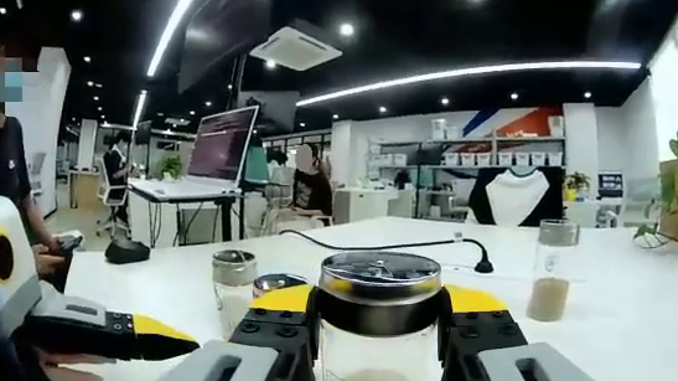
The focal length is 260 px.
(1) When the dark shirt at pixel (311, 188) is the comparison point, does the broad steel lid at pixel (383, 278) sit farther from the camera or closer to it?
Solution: closer
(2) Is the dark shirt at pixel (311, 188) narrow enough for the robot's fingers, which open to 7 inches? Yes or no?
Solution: no
